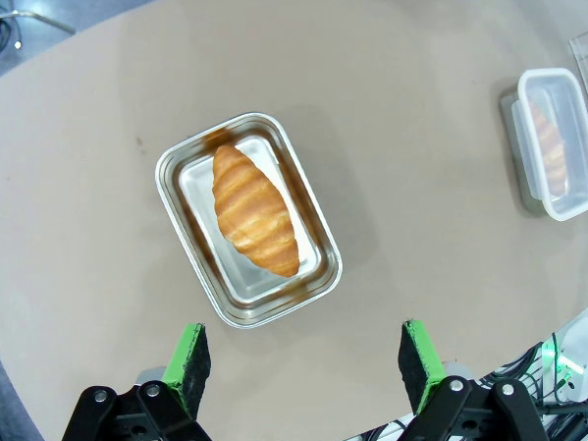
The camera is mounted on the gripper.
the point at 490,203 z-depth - 40 cm
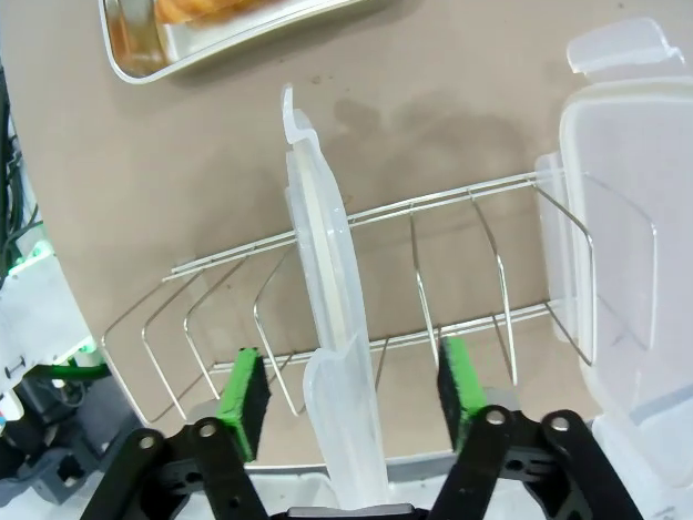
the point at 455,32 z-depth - 21 cm
